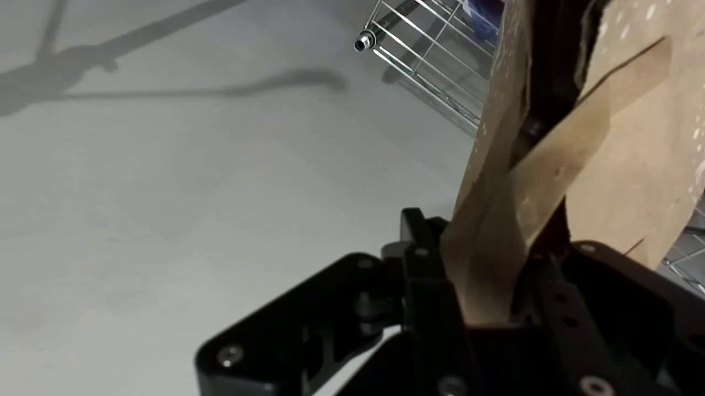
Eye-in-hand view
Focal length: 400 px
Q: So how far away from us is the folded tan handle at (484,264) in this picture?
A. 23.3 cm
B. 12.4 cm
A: B
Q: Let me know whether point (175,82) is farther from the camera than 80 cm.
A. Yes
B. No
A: B
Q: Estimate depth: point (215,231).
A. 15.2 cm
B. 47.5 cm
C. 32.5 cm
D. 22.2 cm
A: B
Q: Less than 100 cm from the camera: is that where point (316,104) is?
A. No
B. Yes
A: B
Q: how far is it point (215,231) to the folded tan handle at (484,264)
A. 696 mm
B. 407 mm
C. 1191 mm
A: B
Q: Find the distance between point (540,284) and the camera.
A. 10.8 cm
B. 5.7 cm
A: A
